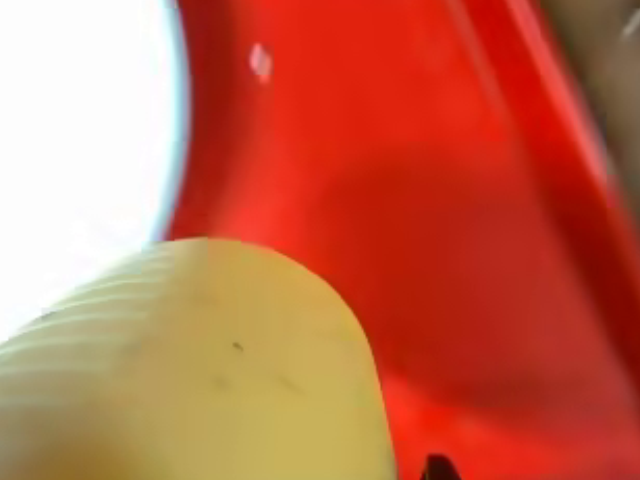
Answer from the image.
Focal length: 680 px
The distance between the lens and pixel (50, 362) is 6.8cm.
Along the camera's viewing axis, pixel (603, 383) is 20.5cm out.
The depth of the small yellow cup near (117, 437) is 5.6cm.
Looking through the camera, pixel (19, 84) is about 19.6cm away.
